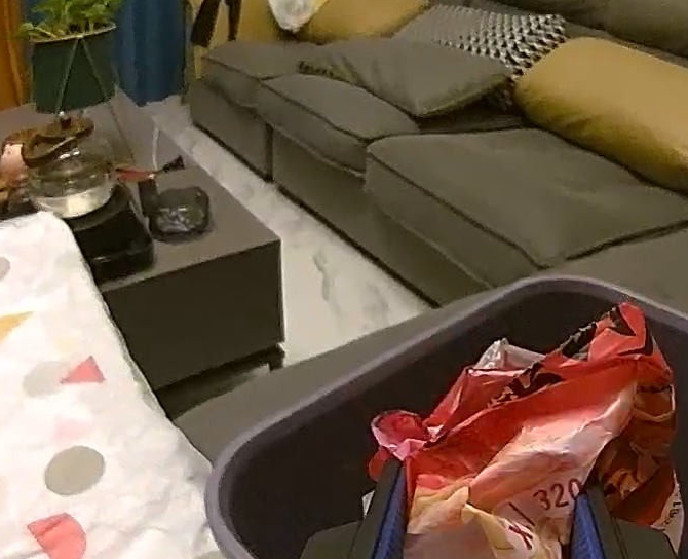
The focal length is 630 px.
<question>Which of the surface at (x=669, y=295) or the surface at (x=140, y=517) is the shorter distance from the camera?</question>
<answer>The surface at (x=140, y=517)</answer>
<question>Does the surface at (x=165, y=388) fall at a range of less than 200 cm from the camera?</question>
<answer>Yes</answer>
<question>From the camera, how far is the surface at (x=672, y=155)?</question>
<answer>127.2 cm</answer>
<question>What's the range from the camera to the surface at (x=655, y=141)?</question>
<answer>130.5 cm</answer>
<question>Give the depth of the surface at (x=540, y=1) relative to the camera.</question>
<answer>187.0 cm</answer>
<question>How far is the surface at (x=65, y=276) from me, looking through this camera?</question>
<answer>41.8 cm</answer>
